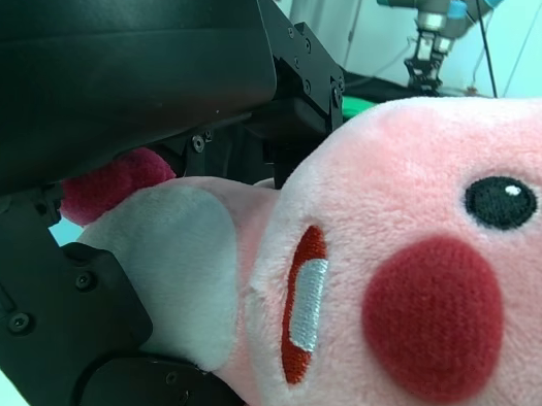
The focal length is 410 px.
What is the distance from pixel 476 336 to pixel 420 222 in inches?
0.83

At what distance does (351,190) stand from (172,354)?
2.23 inches

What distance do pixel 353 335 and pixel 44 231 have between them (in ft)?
0.20

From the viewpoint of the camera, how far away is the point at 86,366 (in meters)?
0.08

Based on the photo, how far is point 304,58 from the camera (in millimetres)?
124

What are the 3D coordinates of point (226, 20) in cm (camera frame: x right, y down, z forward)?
(-0.8, -3.5, 7.9)

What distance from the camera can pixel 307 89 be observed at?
12.3 centimetres

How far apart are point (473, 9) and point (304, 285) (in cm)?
135.3

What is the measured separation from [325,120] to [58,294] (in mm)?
94

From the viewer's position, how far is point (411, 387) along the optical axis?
0.07 metres

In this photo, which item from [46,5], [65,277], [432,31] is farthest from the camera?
[432,31]

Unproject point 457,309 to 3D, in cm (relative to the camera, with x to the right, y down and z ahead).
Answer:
(3.0, 1.7, 6.5)

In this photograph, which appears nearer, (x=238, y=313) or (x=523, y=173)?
(x=523, y=173)

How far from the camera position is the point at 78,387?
81 millimetres

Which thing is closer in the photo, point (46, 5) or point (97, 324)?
point (46, 5)

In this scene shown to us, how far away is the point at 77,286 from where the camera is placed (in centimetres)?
8.2

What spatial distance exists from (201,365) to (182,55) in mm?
69

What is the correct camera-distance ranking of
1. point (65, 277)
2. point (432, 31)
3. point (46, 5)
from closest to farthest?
point (46, 5) → point (65, 277) → point (432, 31)

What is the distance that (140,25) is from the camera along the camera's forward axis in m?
0.07

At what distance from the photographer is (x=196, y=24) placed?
0.241 ft

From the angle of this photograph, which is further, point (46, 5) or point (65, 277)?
point (65, 277)

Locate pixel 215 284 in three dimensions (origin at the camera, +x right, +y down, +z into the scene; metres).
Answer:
(-0.013, 0.020, 0.097)

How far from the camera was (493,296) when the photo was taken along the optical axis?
0.213 ft
